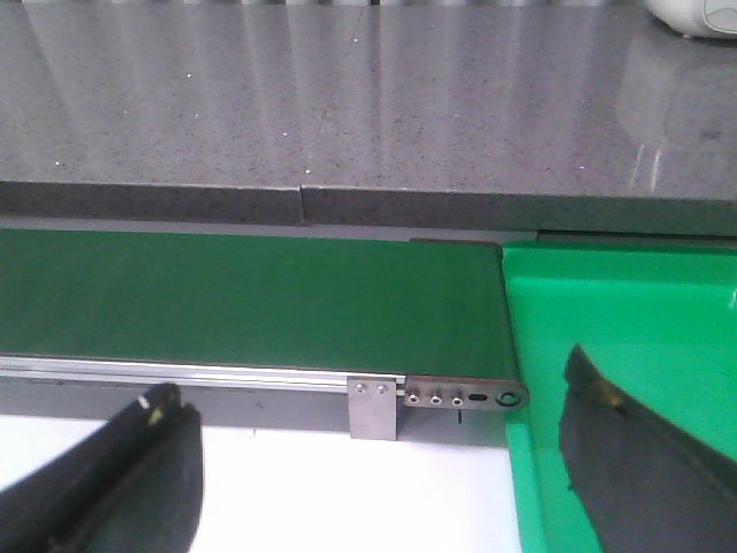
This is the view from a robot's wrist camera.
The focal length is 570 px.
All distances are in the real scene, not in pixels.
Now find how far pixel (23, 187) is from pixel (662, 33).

87.4 centimetres

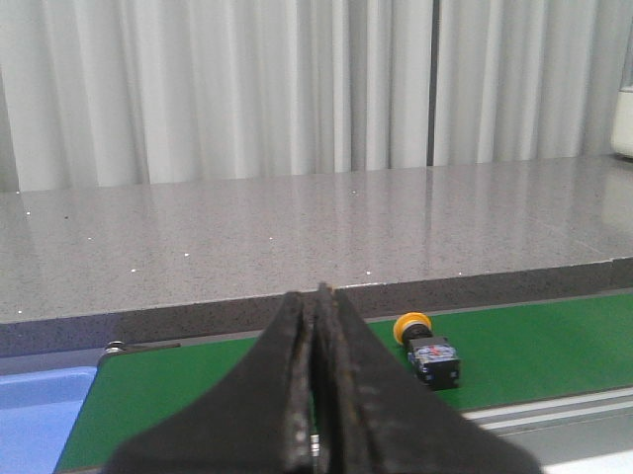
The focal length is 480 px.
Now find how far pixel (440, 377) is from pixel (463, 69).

96.1 centimetres

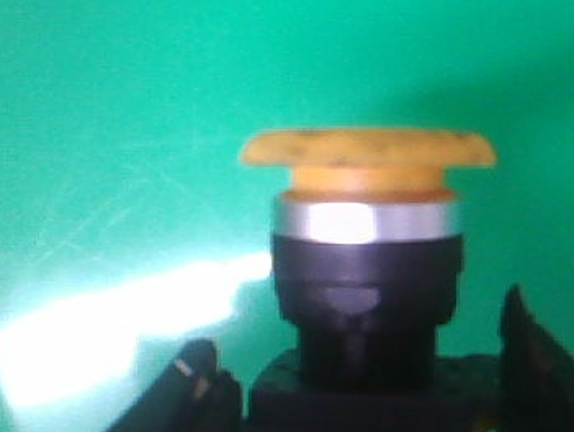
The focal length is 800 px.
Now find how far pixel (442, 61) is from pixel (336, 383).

9.0 centimetres

